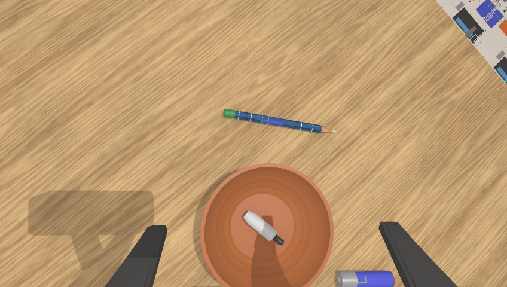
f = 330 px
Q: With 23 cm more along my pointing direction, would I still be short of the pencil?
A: No.
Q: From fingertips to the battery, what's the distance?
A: I estimate 19.3 cm.
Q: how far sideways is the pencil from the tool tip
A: Estimate: 1.5 cm right.
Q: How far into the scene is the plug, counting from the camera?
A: Roughly 28.1 cm from the viewpoint.
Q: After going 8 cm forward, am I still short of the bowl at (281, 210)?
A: Yes.
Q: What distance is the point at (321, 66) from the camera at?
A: Estimated at 32.3 cm.
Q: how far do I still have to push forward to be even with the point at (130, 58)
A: Approx. 19.1 cm.
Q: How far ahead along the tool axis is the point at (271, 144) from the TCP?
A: About 15.6 cm, forward only.
